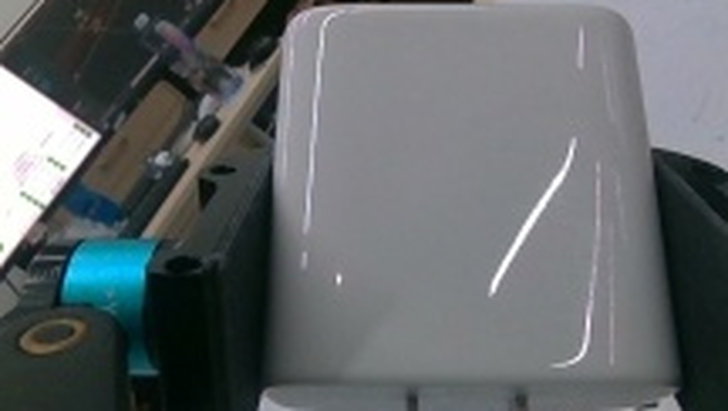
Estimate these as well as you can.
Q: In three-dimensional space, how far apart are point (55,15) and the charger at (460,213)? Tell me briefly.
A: 1.86 meters or so.
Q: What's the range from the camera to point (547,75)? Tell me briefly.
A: Around 0.09 meters.
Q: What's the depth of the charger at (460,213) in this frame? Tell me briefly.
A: 0.08 meters from the camera.
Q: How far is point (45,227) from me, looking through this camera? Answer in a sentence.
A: Point (45,227) sits about 1.67 meters away.
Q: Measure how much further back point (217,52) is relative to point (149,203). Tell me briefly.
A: 1.07 meters behind.
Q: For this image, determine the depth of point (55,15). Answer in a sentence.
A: The camera is 1.73 meters from point (55,15).
